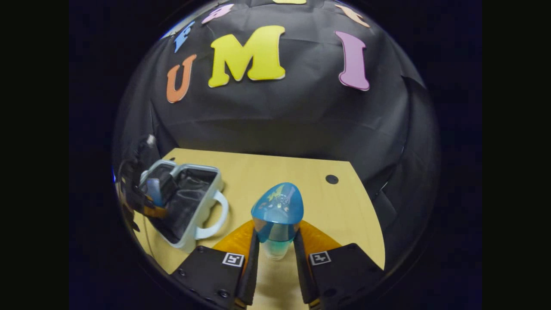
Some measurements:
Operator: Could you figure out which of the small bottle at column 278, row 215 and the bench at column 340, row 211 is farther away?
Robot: It's the bench.
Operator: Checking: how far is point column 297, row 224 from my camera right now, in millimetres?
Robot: Roughly 89 millimetres from the viewpoint.
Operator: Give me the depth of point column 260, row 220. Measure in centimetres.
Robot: 8.8 centimetres.
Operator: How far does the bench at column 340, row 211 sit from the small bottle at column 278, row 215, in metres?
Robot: ~0.403 metres
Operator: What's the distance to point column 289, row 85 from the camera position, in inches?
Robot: Its depth is about 19.4 inches.
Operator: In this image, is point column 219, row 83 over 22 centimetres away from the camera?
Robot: Yes
